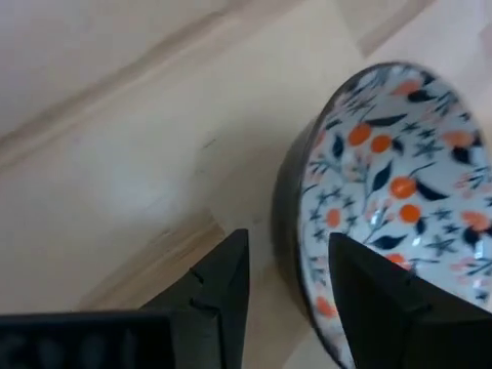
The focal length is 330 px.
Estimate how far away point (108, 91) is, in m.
0.126
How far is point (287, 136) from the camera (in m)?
0.172
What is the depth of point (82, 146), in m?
0.121
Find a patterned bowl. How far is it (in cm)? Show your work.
Position in the image: (386, 180)
Edge pixels: (278, 255), (488, 157)
Apparent size = sqrt((488 - 278)**2 + (255 - 157)**2) = 232 px
Physical size ~ 11.2 cm
Depth = focal length * physical size / apparent size = 330 * 11.2 / 232 = 15.9 cm
